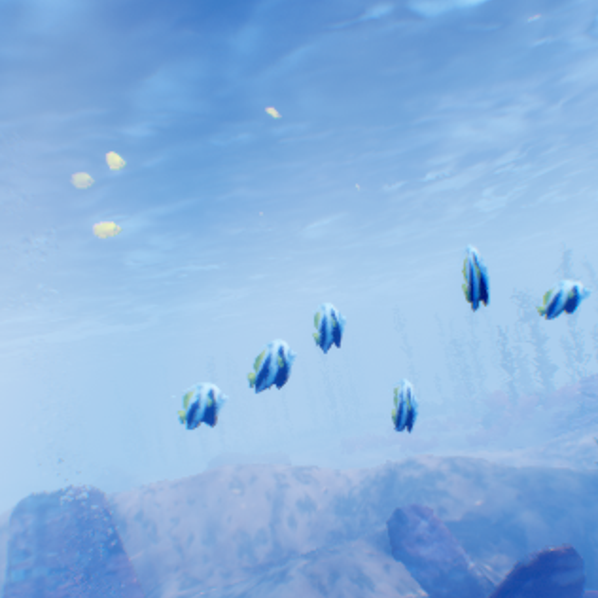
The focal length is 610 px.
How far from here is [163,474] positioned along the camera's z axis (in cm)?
4511

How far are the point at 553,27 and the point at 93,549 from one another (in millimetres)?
16870

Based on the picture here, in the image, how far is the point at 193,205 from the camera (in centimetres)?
2539

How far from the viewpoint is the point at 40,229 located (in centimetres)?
2460

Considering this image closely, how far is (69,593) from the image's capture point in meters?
10.9

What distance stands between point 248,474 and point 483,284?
467 inches

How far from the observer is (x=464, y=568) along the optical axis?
366 inches

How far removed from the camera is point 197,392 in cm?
732

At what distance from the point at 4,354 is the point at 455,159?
47723mm

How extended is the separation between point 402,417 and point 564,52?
16.1 meters

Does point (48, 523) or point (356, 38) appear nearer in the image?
point (48, 523)

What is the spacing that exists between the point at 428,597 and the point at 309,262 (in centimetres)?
3522

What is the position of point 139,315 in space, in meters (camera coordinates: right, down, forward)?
(-12.97, 1.67, 51.28)

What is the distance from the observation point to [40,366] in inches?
2960

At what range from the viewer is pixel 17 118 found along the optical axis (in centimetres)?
1590

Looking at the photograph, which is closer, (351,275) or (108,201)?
(108,201)

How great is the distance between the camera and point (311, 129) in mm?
20110

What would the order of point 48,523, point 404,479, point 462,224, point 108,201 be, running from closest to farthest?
point 48,523 → point 404,479 → point 108,201 → point 462,224

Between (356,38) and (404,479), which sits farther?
(356,38)

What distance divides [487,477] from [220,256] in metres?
25.3

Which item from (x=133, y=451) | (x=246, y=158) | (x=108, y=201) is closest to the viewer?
(x=246, y=158)

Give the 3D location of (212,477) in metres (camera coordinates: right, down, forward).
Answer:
(-2.10, 4.52, 14.85)

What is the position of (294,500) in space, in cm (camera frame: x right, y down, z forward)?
(-8, 481, 1387)
